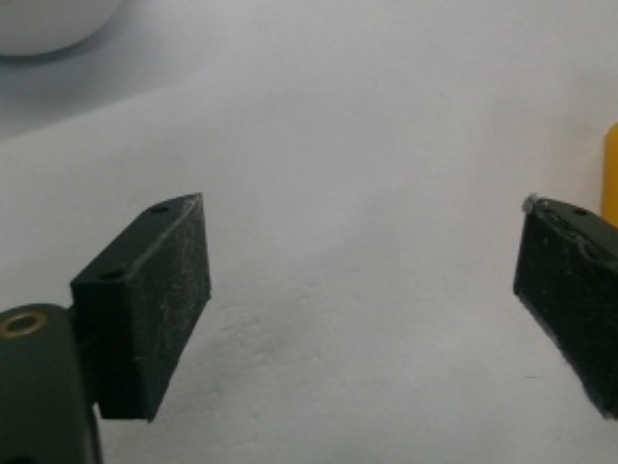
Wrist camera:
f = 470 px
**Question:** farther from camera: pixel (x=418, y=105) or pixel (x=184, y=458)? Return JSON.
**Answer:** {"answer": "pixel (x=418, y=105)"}

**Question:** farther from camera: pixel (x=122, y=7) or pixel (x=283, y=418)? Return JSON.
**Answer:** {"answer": "pixel (x=122, y=7)"}

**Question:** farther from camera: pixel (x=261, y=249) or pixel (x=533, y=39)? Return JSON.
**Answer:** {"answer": "pixel (x=533, y=39)"}

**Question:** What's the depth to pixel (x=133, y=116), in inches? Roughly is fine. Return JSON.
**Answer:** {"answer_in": 7}

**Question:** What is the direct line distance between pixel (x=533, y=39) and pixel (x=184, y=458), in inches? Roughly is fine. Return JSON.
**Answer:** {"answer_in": 9}

